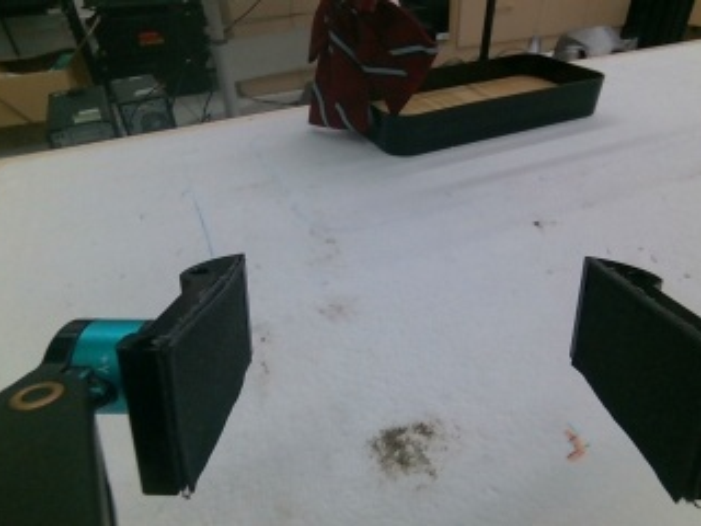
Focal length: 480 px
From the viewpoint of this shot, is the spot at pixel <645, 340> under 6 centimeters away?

No

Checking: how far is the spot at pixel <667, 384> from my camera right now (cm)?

7.4 centimeters

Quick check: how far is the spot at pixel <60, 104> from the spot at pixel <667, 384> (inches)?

68.2 inches

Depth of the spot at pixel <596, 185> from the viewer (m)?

0.294 meters

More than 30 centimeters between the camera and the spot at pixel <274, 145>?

Yes

